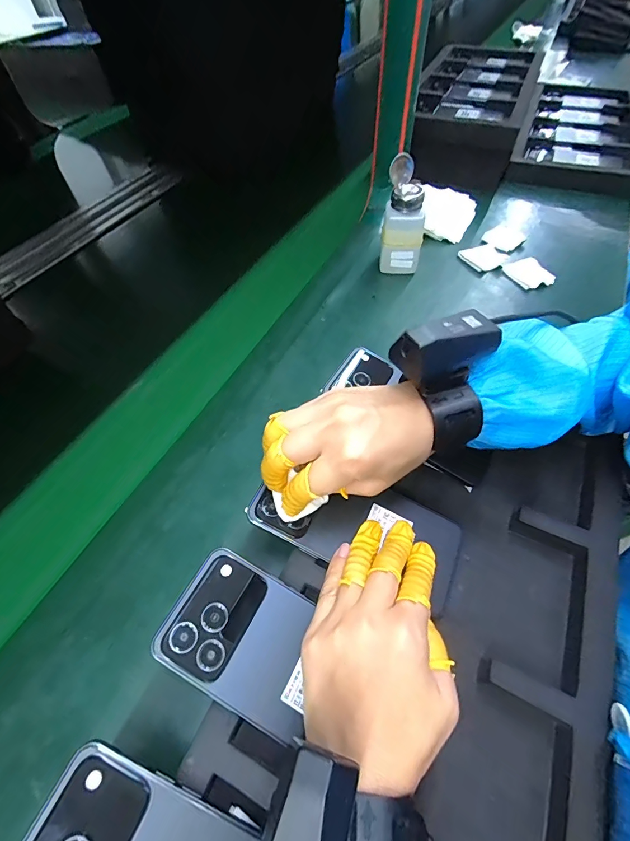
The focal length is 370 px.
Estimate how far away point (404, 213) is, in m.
0.473
